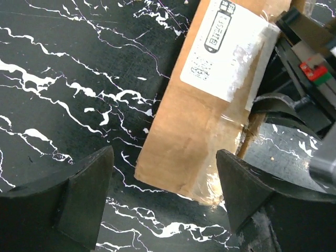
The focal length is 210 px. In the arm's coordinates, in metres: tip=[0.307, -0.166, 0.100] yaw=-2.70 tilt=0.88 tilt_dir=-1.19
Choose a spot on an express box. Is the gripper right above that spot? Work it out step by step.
Express box: pixel (210, 110)
Going straight down, the gripper lands at: (165, 153)
Offset right in the picture ≈ 0.035 m
Offset up in the picture ≈ 0.033 m
Picture right, in the arm's axes = (cos(yaw), sin(yaw)) = (cos(-2.70), sin(-2.70)) = (-0.904, -0.427)
Picture up, in the arm's axes = (-sin(yaw), cos(yaw)) = (0.427, -0.904)
Move = offset right · picture right + offset up · picture up = 0.035 · (-0.904, -0.427) + 0.033 · (0.427, -0.904) = (-0.018, -0.045) m
Goal = tip + move = (0.307, -0.166) + (-0.018, -0.045) = (0.289, -0.211) m
Distance to move = √((-0.018)² + (-0.045)²) = 0.048 m
Lined up (within 0.02 m)? 0.048 ≥ 0.02, so no
